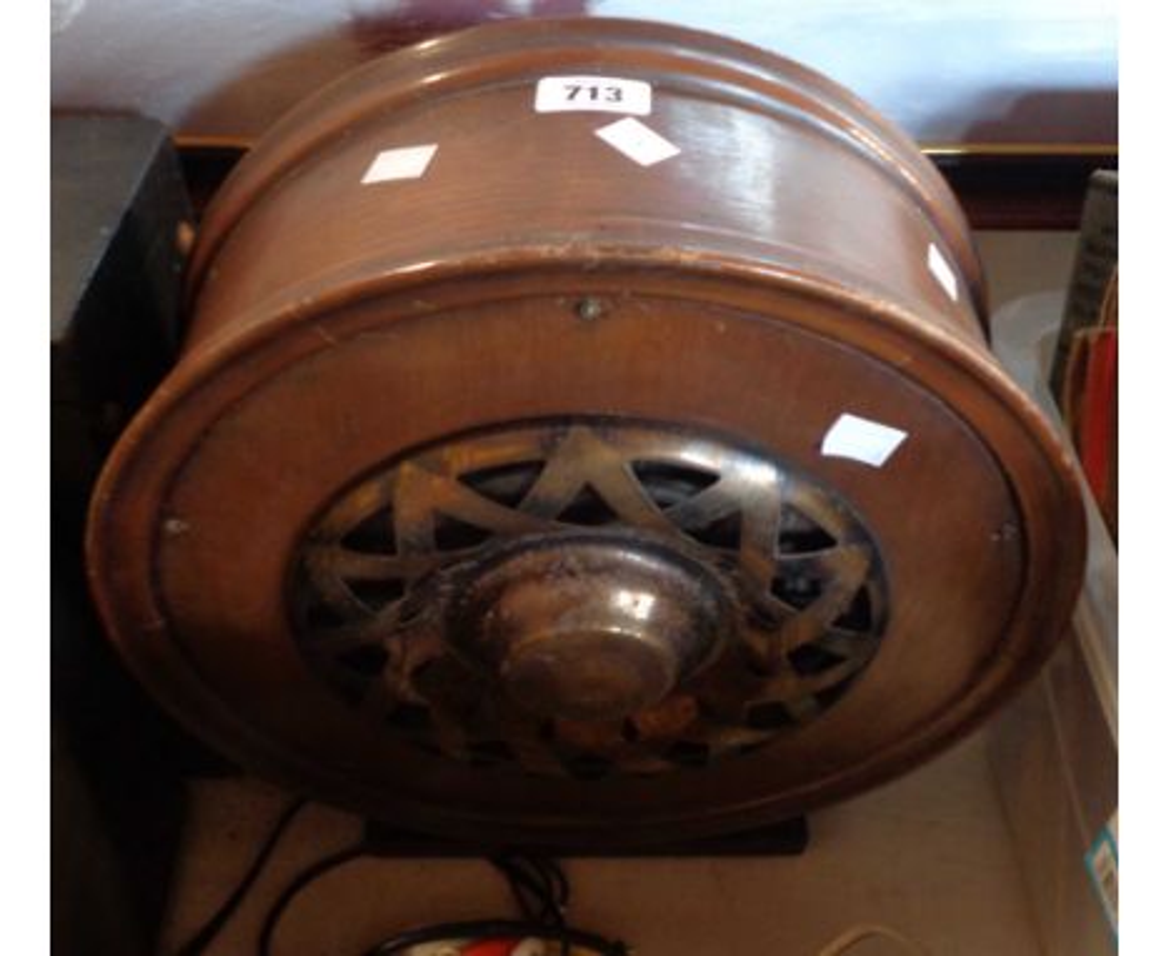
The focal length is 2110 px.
Give me the width of the wooden circular speaker @ column 586, row 449, please. Round it. -> The span of the wooden circular speaker @ column 586, row 449 from edge to edge is 34 centimeters.
How long is the white auction label @ column 591, row 96 physically? Round it. -> The longest visible dimension of the white auction label @ column 591, row 96 is 4 centimeters.
